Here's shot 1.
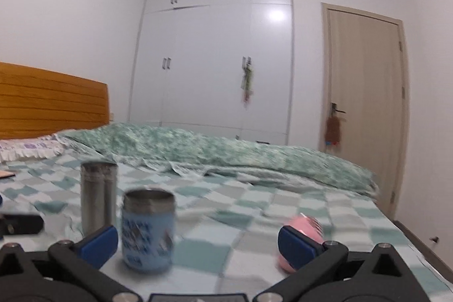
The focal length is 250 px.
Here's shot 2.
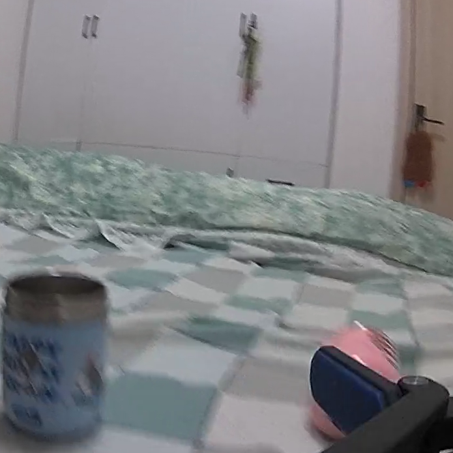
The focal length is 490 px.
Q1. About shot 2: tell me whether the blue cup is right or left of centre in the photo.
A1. left

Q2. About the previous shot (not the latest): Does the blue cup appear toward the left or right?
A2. left

